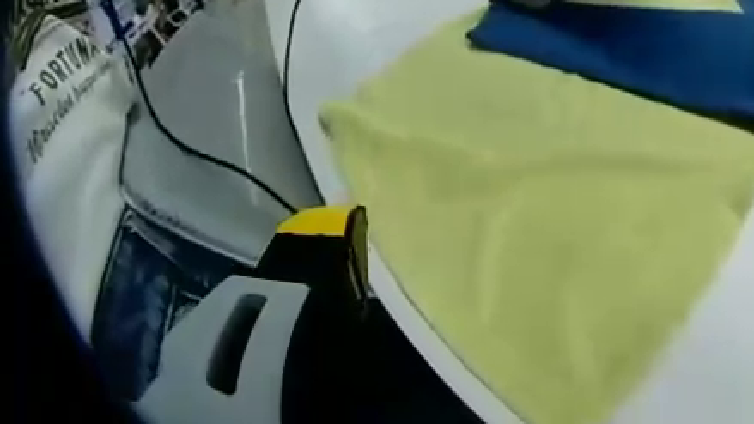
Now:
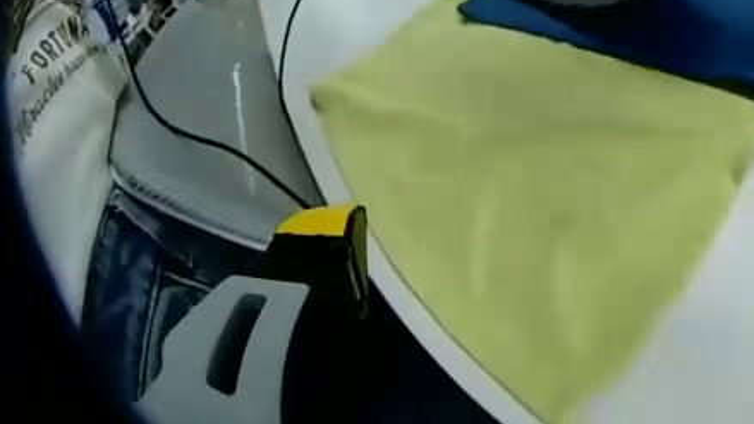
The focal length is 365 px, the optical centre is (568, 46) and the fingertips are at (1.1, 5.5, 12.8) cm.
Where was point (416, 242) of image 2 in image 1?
[425, 267]
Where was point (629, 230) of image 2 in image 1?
[635, 261]
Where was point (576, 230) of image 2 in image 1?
[583, 259]
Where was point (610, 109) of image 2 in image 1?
[616, 139]
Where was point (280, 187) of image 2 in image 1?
[290, 210]
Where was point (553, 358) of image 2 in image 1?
[561, 384]
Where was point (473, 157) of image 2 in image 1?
[481, 184]
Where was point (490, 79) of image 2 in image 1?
[497, 106]
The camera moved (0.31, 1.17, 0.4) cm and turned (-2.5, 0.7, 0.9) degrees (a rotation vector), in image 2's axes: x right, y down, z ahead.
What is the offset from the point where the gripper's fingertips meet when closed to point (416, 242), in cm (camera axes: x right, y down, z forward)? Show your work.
Same point in image 1: (425, 267)
Lens distortion: too large to triangulate
Depth by eye ≈ 18.4 cm
Right of the camera ≈ -9.2 cm
Down from the camera ≈ 11.9 cm
From the fingertips = (right, down, depth) - fingertips = (-9.2, 11.9, 18.4) - (1.1, 5.5, 12.8) = (-10.3, 6.4, 5.6) cm
Between the fingers? no
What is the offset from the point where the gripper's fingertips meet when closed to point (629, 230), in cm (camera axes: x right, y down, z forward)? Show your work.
Same point in image 1: (635, 261)
Lens distortion: too large to triangulate
Depth by eye ≈ 17.8 cm
Right of the camera ≈ 3.3 cm
Down from the camera ≈ 10.0 cm
From the fingertips = (right, down, depth) - fingertips = (3.3, 10.0, 17.8) - (1.1, 5.5, 12.8) = (2.2, 4.5, 5.0) cm
Between the fingers? no
